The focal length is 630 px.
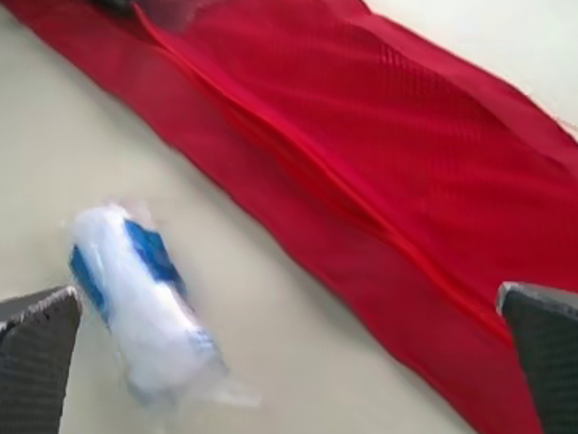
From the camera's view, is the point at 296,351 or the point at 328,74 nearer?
the point at 296,351

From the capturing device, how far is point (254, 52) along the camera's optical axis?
37.4 centimetres

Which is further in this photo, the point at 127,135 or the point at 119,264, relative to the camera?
the point at 127,135

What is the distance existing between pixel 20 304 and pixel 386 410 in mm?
186

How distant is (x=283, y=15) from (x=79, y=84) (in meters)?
0.13

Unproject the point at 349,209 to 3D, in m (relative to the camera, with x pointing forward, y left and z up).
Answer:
(0.297, -0.027, 0.003)

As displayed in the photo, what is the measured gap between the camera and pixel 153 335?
239 millimetres

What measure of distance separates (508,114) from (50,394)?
326 millimetres

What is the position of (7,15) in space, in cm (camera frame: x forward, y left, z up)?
(38.7, 17.8, 12.7)

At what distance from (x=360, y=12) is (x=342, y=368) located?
0.25 metres

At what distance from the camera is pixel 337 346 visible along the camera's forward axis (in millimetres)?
259

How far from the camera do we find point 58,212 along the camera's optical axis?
289mm

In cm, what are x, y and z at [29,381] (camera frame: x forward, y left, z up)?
(7.6, 3.3, -2.1)

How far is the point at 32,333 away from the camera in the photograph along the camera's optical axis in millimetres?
79

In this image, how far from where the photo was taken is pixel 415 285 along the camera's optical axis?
270mm

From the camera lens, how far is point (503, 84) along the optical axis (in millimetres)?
374

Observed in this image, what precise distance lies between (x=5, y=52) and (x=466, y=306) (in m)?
0.29

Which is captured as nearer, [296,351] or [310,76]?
[296,351]

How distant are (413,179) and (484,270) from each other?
6.0cm

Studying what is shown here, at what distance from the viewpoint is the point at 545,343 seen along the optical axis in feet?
0.30

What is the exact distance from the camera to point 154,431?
226 millimetres
